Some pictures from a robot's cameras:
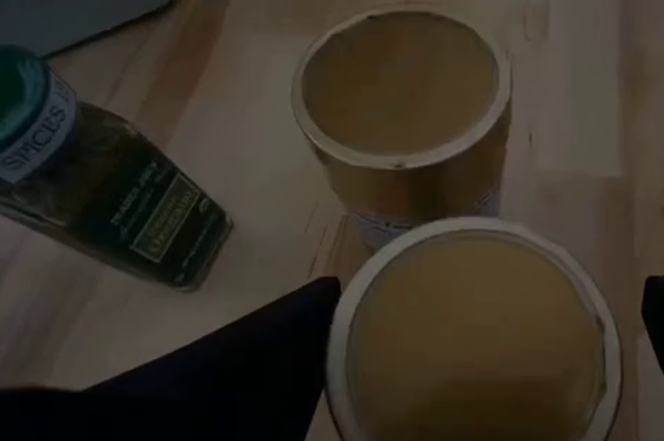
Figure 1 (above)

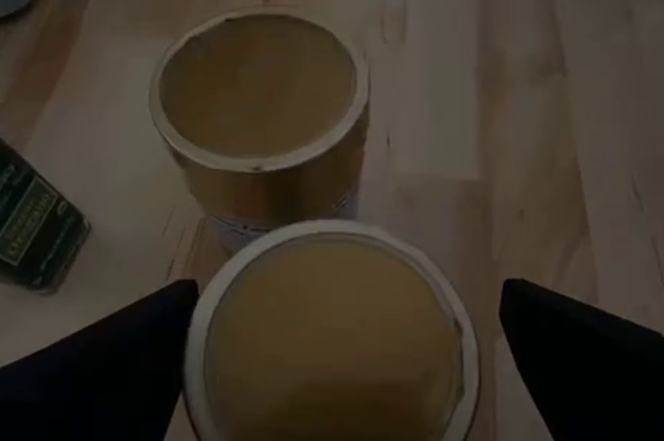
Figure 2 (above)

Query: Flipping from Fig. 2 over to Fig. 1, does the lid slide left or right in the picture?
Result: Right
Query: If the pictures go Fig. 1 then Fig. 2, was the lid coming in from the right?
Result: Yes
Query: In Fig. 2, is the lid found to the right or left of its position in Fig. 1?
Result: Left
